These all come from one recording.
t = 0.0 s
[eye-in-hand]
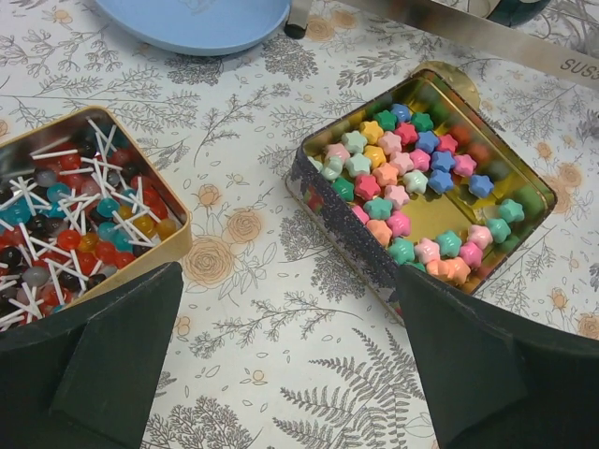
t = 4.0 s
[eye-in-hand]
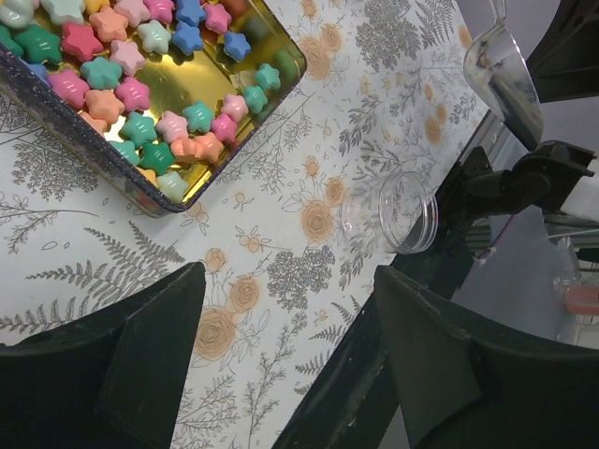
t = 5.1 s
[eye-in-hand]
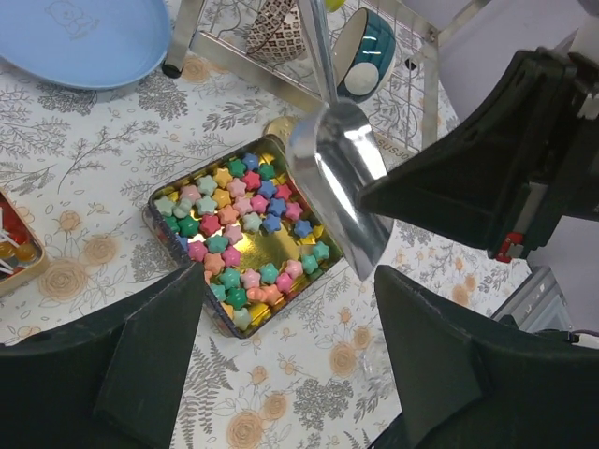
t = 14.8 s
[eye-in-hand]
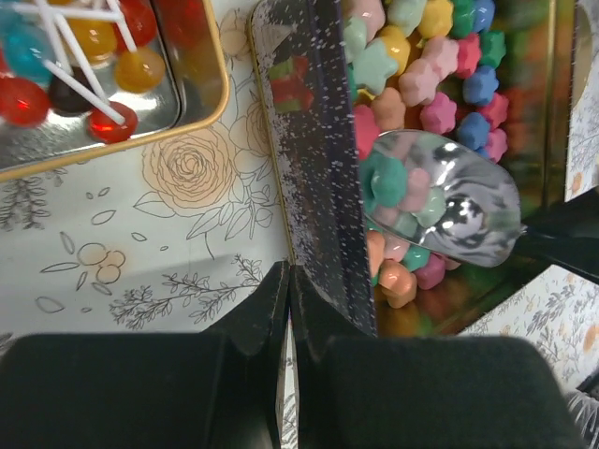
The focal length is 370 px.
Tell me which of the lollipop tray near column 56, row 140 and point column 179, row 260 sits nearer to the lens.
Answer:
the lollipop tray near column 56, row 140
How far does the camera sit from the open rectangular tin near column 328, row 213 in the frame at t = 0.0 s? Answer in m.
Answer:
Somewhere near 0.288m.
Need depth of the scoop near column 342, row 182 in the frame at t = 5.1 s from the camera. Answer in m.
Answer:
That's 0.204m.
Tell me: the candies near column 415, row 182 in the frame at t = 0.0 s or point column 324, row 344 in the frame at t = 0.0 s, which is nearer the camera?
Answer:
Point column 324, row 344 in the frame at t = 0.0 s is in front.
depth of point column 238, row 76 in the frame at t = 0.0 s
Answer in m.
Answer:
Looks like 0.355m.
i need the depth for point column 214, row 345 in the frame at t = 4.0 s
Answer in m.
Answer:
Depth: 0.289m.
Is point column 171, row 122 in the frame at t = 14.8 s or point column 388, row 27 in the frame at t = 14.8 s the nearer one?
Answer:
Going with point column 171, row 122 in the frame at t = 14.8 s.
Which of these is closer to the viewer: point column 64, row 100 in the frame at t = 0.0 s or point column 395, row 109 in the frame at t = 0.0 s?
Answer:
Point column 64, row 100 in the frame at t = 0.0 s is closer to the camera.
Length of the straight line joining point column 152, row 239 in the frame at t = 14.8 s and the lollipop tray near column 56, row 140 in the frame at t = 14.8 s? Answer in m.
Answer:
About 0.048m, straight-line.
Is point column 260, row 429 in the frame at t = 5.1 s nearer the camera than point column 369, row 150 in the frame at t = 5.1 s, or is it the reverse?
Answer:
Going with point column 369, row 150 in the frame at t = 5.1 s.
